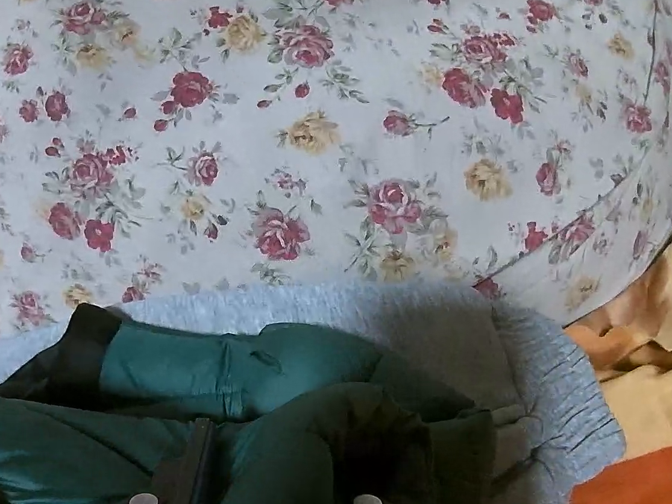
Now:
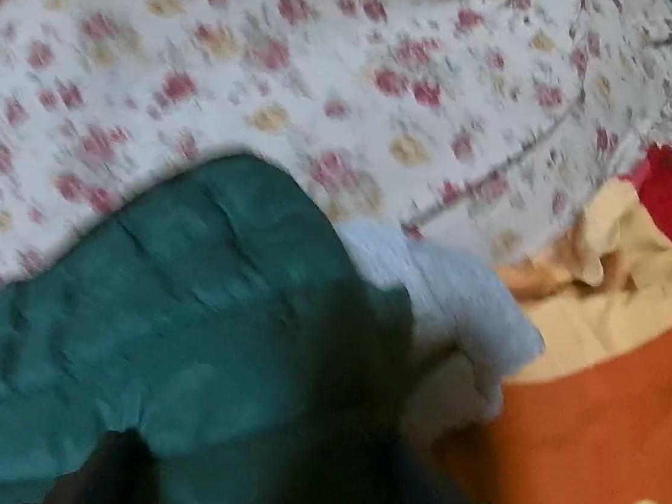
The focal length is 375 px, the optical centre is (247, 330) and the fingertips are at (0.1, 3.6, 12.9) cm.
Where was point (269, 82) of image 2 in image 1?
[309, 83]
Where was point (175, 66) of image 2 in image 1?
[184, 62]
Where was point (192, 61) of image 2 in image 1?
[206, 56]
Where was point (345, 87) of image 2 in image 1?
[406, 90]
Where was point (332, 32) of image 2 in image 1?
[385, 17]
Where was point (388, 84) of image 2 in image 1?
[459, 88]
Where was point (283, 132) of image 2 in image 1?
[331, 153]
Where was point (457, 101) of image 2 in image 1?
[541, 115]
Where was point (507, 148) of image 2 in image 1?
[597, 181]
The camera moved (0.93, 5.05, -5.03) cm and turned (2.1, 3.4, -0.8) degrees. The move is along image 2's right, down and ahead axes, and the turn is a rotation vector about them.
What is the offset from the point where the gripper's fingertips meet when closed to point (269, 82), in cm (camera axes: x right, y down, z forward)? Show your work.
In image 1: (309, 83)
Lens distortion: too large to triangulate
Depth by eye ≈ 22.0 cm
Right of the camera ≈ 1.5 cm
Down from the camera ≈ -17.4 cm
From the fingertips = (right, down, depth) − fingertips = (1.5, -17.4, 22.0) − (0.1, 3.6, 12.9) = (1.4, -21.0, 9.1) cm
Would the fingertips close on that exact spot? no
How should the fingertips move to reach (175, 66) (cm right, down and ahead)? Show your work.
In image 1: (184, 62)
Lens distortion: too large to triangulate
Depth by eye ≈ 22.3 cm
Right of the camera ≈ -5.4 cm
Down from the camera ≈ -19.7 cm
From the fingertips = (right, down, depth) − fingertips = (-5.4, -19.7, 22.3) − (0.1, 3.6, 12.9) = (-5.5, -23.3, 9.4) cm
Would the fingertips close on that exact spot? no
